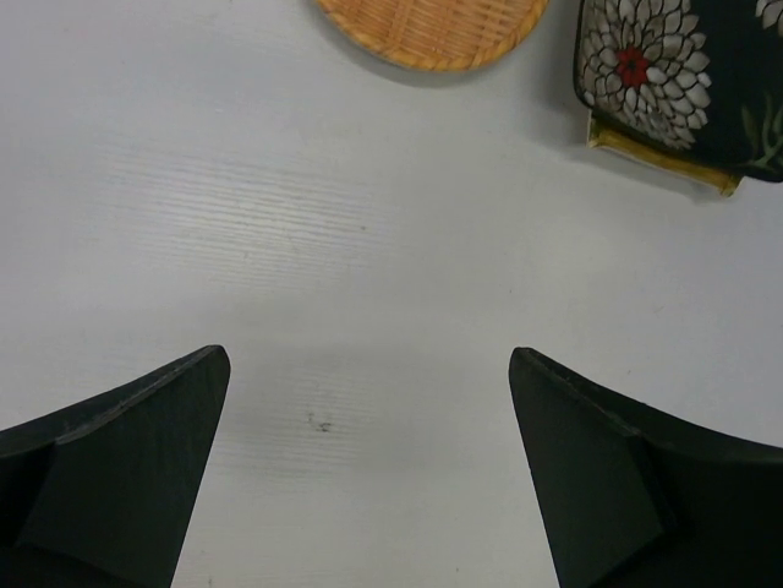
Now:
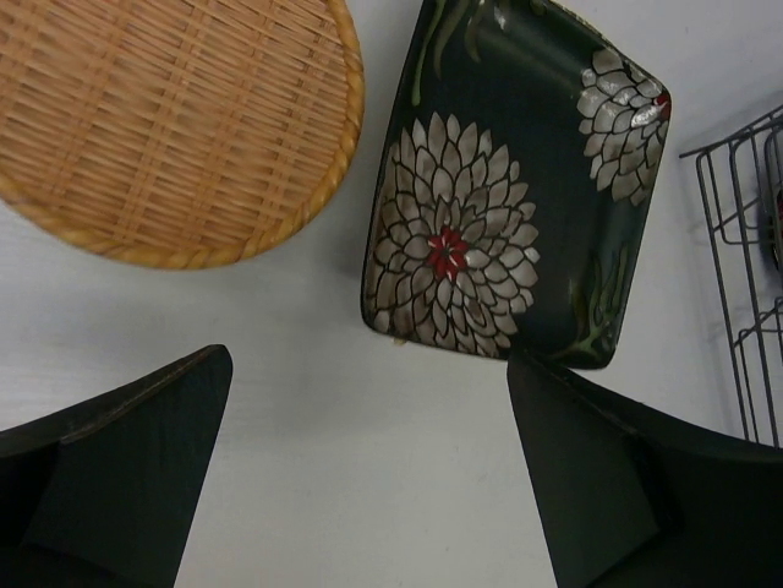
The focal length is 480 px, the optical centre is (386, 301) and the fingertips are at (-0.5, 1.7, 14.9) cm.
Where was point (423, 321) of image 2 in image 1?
[618, 111]
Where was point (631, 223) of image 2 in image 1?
out of view
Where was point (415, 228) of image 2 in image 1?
[607, 41]
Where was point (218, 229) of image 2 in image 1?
[453, 46]
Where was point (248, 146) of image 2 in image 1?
out of view
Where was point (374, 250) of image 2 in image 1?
[582, 43]
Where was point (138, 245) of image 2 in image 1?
[401, 51]
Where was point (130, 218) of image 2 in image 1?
[395, 33]
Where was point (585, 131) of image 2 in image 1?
out of view
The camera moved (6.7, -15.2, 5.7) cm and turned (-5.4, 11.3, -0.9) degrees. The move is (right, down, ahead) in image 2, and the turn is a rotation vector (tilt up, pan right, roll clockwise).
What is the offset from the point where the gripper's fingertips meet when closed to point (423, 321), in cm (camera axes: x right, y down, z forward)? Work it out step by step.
Same point in image 1: (618, 111)
Lens distortion: small
Corrected for the turn = (618, 111) rotated by (5.4, -11.3, 0.9) degrees = (520, 76)
Disparity in y = 76 - 321 = -245 px
Pixels from centre = 76 - 301 = -225 px
Depth = (focal length × move down - pixels from centre × move ahead) / disparity = (480 × (-15.2) - (-225) × 5.7) / (-245) = (-7296 - (-1282.5)) / (-245) = -6013.5 / (-245) = 24.5 cm
Right of the camera = (x - centre x) × depth / focal length = (423 - 386) × 24.5 / 480 = 1.9 cm
Down from the camera = (y - centre y) × depth / focal length = (321 - 301) × 24.5 / 480 = 1.0 cm
From the fingertips = (right, down, depth) - fingertips = (1.9, 1.0, 24.5) - (-0.5, 1.7, 14.9) = (2.4, -0.7, 9.6) cm
Would the fingertips close on that exact spot? no
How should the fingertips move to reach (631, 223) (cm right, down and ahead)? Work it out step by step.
Same point in image 1: out of view, so can't triangulate
Estimated depth ≈ 30.7 cm
Right of the camera ≈ 15.9 cm
Down from the camera ≈ -5.0 cm
From the fingertips = (right, down, depth) - fingertips = (15.9, -5.0, 30.7) - (-0.5, 1.7, 14.9) = (16.4, -6.7, 15.8) cm
Would the fingertips close on that exact spot? no
